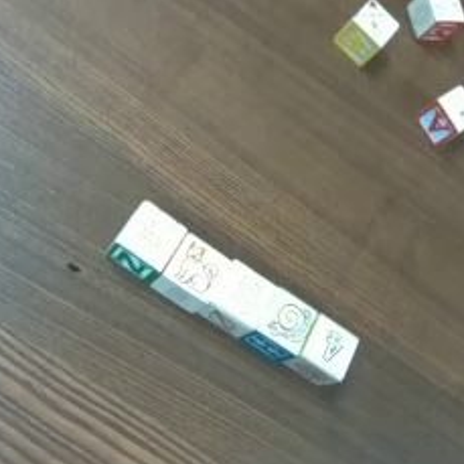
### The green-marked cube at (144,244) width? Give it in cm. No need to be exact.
3 centimeters

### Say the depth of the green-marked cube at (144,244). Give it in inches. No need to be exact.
Close to 14 inches.

